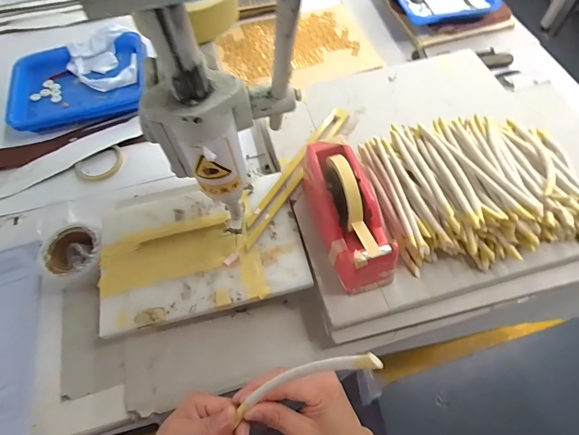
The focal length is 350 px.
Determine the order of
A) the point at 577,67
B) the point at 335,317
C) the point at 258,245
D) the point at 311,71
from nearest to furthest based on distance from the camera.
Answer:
the point at 335,317 → the point at 258,245 → the point at 311,71 → the point at 577,67

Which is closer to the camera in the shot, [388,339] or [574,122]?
[388,339]

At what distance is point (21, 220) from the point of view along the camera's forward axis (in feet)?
2.017

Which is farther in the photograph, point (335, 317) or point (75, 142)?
point (75, 142)

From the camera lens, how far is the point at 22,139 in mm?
678

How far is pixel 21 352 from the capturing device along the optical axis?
51.4 centimetres

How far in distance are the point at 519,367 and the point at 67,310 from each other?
1344mm

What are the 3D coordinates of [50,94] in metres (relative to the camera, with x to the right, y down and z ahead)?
(-0.496, -0.255, 0.734)

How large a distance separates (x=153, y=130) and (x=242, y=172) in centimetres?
10.1

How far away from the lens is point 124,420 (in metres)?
0.473

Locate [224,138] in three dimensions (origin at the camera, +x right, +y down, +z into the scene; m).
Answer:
(-0.061, -0.073, 0.331)

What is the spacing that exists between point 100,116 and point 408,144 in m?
0.597

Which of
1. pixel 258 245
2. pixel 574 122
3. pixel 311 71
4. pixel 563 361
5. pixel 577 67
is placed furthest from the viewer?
pixel 577 67

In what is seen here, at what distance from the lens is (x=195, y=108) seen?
297 millimetres

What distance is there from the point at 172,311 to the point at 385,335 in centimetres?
30.1

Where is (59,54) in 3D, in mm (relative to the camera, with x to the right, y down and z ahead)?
(-499, -354, 769)

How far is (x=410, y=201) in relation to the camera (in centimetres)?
48.9

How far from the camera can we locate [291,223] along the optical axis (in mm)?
544

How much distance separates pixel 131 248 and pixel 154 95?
0.971 feet

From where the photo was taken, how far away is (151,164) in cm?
65.0

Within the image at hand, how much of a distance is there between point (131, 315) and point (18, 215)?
0.324m

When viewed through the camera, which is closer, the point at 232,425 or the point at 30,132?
the point at 232,425

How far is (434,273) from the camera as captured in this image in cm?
49.6
